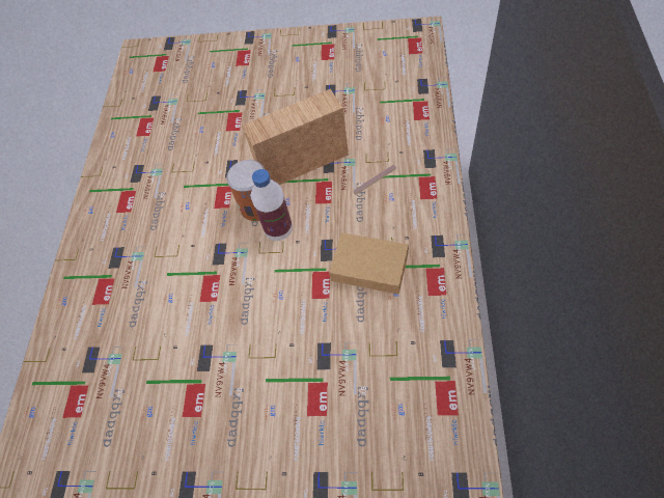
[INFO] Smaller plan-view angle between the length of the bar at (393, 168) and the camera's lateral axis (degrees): 35
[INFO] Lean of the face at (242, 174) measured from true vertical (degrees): 90
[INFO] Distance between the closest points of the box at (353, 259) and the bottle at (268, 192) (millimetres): 105
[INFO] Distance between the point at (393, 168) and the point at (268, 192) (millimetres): 298
